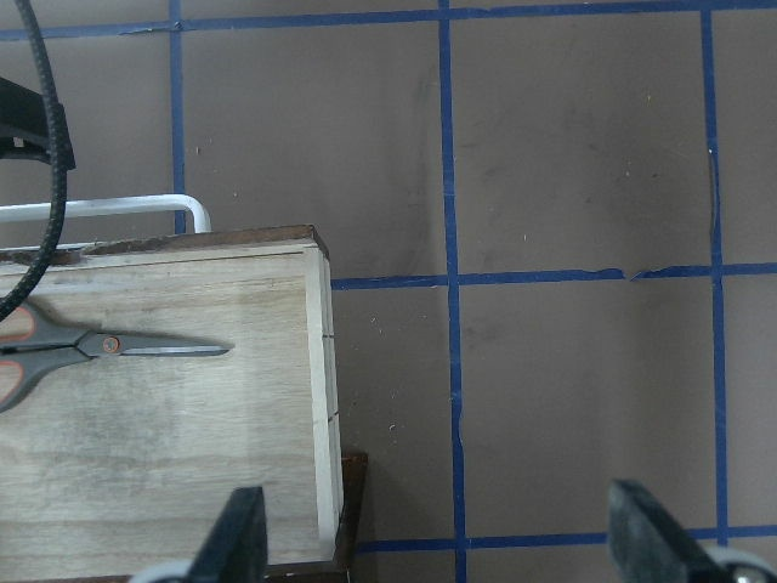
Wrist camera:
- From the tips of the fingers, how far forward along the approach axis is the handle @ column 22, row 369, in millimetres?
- Depth-wise, along the approach, the handle @ column 22, row 369 lies in front of the fingers by 225 millimetres.
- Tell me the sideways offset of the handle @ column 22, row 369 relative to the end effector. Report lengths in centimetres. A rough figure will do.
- Centering the tool tip on the handle @ column 22, row 369 calls for a sideways translation of 27 centimetres to the left.
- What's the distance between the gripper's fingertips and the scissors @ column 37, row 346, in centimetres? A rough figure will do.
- Straight-line range from the fingertips to the scissors @ column 37, row 346: 34 centimetres.
